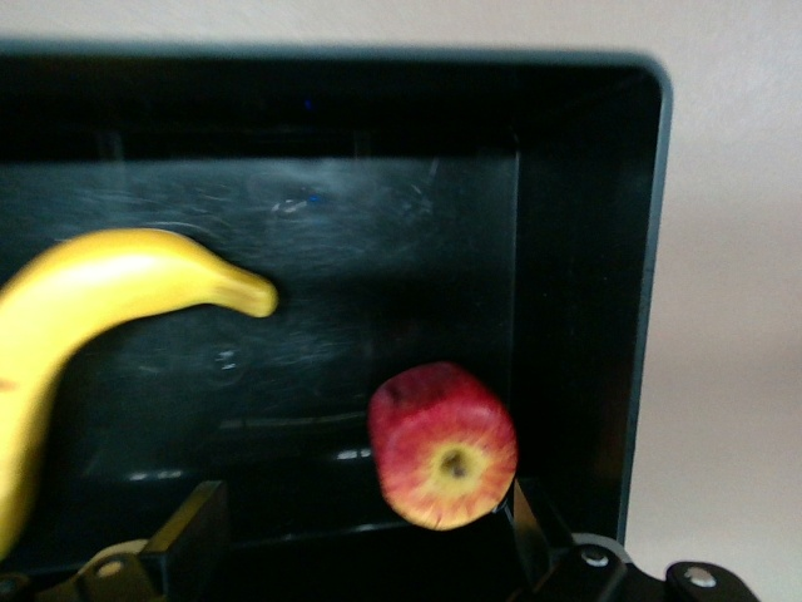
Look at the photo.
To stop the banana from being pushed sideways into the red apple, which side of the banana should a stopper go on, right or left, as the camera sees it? right
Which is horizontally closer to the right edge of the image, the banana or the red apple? the red apple
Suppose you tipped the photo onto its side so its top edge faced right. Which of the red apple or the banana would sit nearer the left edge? the red apple
